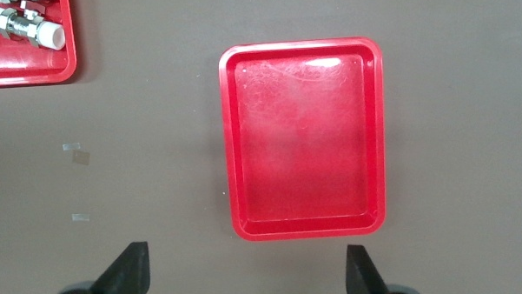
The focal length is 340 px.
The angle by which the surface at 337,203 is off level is 1 deg.
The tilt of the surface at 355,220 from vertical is 30 deg.
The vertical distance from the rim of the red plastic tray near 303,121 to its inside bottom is 3.0 cm.
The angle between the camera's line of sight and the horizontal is 79 deg.
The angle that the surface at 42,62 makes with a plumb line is 88 deg.
